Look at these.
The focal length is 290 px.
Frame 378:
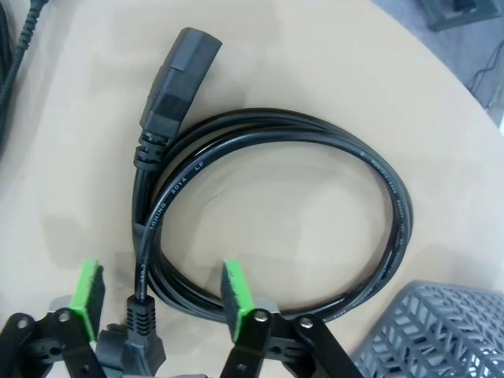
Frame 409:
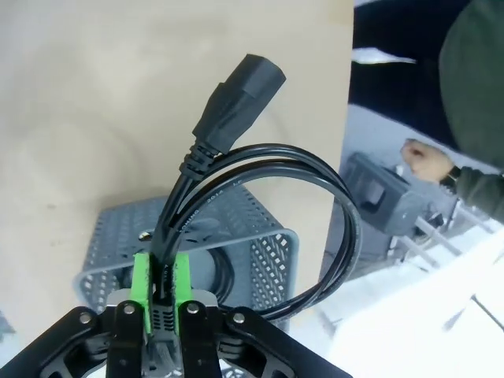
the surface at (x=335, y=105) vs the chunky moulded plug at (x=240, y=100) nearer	The chunky moulded plug at (x=240, y=100)
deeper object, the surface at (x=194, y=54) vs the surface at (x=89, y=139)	The surface at (x=89, y=139)
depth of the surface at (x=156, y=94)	12.0 in
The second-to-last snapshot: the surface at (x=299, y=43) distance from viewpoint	4.7 in
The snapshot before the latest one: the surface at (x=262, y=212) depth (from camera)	5.9 in
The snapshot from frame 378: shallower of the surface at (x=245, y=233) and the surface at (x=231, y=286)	The surface at (x=231, y=286)
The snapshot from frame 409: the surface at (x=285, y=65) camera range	11.4 in
